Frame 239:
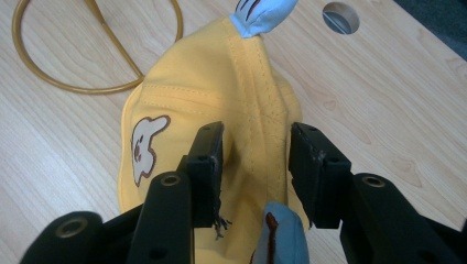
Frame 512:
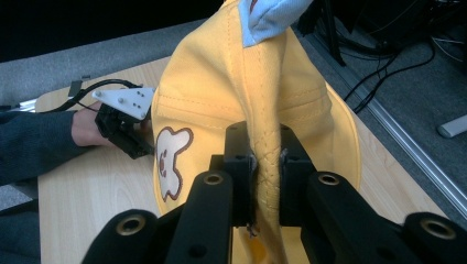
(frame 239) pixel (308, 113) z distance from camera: 0.253 m
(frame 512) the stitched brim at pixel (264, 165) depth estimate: 0.084 m
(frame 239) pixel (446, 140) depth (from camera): 0.270 m
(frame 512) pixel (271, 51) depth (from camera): 0.083 m
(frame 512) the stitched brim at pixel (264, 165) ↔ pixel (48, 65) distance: 1.700 m
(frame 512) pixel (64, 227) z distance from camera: 0.374 m
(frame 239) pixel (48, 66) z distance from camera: 0.226 m
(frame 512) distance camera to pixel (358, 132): 0.469 m
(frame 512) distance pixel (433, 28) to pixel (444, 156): 0.870 m
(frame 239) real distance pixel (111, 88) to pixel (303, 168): 0.205 m
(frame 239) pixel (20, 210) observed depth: 0.190 m
